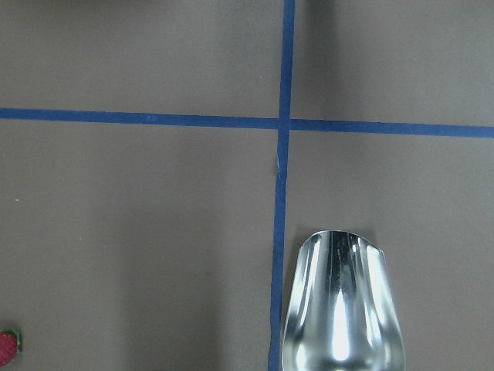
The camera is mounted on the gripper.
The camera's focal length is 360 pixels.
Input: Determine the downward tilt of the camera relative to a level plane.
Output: Around 89 degrees
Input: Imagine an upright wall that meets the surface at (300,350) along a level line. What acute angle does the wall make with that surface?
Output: Around 70 degrees
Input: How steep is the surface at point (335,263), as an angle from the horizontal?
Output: Around 9 degrees
